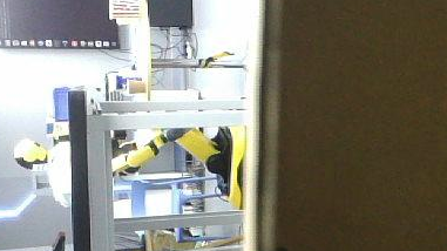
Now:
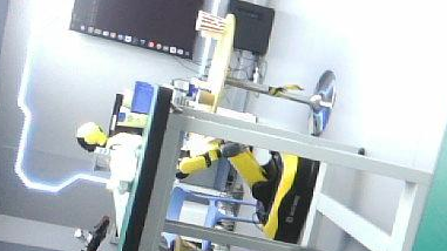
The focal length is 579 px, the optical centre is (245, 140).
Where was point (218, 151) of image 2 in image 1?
[163, 137]
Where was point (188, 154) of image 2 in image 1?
[134, 146]
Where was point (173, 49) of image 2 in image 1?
[98, 43]
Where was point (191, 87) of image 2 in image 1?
[119, 79]
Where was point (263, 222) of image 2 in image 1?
[226, 193]
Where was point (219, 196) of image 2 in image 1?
[181, 177]
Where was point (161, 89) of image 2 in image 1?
[71, 94]
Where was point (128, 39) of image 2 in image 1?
[49, 43]
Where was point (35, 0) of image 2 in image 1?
out of view
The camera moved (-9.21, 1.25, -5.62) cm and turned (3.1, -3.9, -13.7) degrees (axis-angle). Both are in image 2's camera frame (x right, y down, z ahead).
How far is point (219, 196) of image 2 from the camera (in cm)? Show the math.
Same point in image 1: (181, 177)
Lens distortion: small
Corrected for the turn = (181, 177) rotated by (-3.1, 3.9, 13.7) degrees = (209, 196)
Parallax in x = 209 - 219 = -10 px
Pixels from centre = 209 - 245 = -36 px
Depth = (focal length * move right - pixels from centre * move ahead) / parallax = (579 * (-9.21) - (-36) * (-5.62)) / (-10) = (-5332.59 - 202.32) / (-10) = -5534.91 / (-10) = 553.5 cm
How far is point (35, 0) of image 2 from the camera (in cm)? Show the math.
Same point in image 1: out of view, so can't triangulate
Depth by eye: about 625.0 cm
